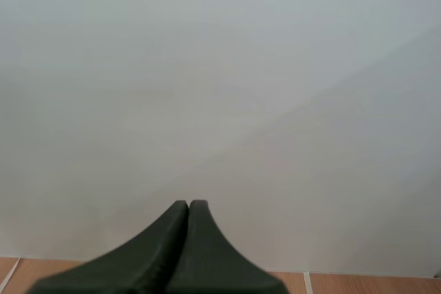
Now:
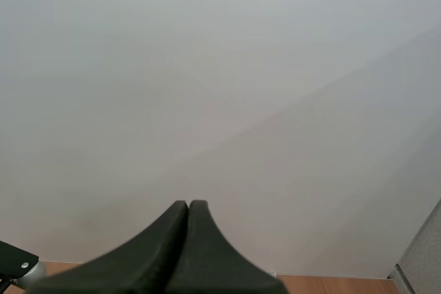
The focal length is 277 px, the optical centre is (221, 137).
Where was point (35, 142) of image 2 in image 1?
[53, 145]
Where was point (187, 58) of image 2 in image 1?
[203, 47]
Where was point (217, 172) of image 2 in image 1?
[242, 169]
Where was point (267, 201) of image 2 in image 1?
[298, 198]
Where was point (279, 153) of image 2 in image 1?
[310, 146]
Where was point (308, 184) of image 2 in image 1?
[343, 178]
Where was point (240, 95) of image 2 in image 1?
[264, 85]
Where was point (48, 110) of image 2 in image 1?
[62, 113]
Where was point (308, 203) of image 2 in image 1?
[343, 199]
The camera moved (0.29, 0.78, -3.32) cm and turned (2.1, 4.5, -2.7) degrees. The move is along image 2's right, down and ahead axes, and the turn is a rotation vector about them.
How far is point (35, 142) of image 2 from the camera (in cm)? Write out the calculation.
Match in image 1: (53, 145)
Lens distortion: small
With the camera's turn undone = (53, 145) rotated by (-2.1, -4.5, 2.7) degrees = (21, 147)
Disparity in x = 21 - 35 = -14 px
Pixels from centre = 21 - 221 = -200 px
Depth = (focal length × move right - pixels from centre × move ahead) / disparity = (277 × 0.29 - (-200) × (-3.32)) / (-14) = (80.33 - 664) / (-14) = -583.67 / (-14) = 41.7 cm
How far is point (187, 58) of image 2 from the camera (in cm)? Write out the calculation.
Match in image 1: (203, 47)
Lens distortion: small
With the camera's turn undone = (203, 47) rotated by (-2.1, -4.5, 2.7) degrees = (185, 56)
Disparity in x = 185 - 187 = -2 px, too small to triangulate
Depth ≈ 35.0 cm
